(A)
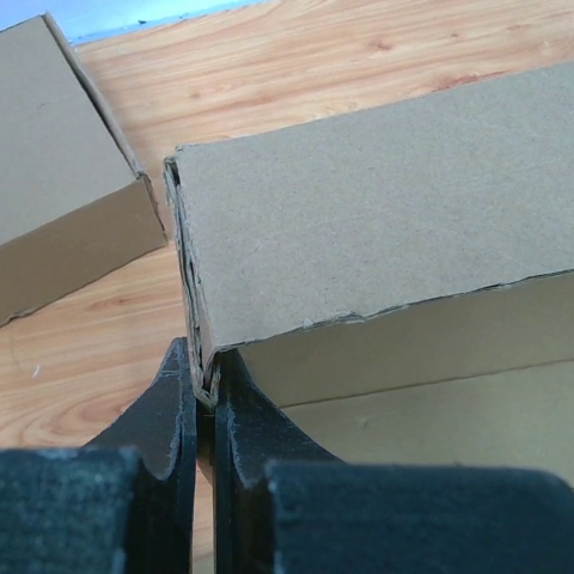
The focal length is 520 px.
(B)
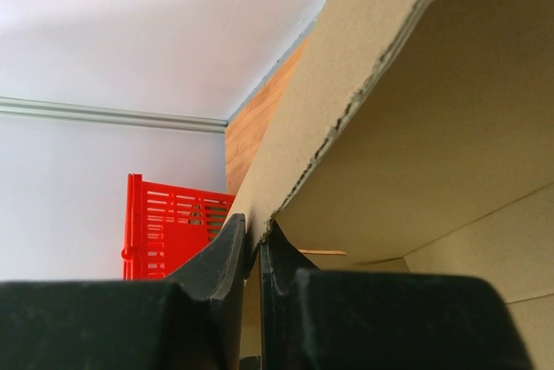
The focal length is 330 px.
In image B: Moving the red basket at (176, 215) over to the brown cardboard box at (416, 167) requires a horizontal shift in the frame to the right.
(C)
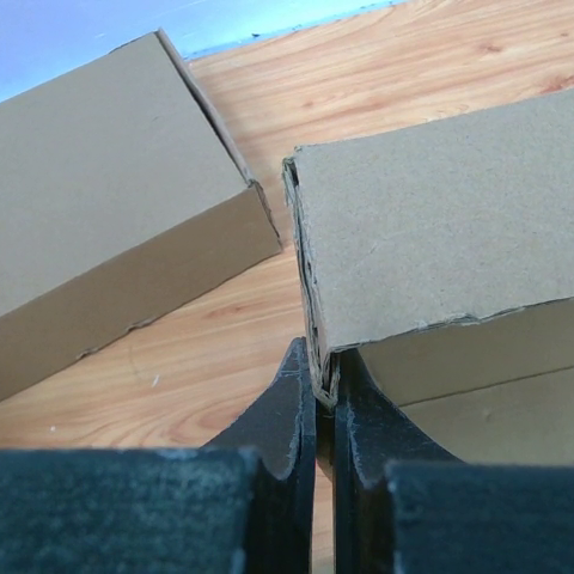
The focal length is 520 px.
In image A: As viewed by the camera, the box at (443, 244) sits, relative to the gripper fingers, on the right.
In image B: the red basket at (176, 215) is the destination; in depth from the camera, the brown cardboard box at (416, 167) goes farther
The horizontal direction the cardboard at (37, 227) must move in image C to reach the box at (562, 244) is right.
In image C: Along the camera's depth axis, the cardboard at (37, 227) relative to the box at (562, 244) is farther.
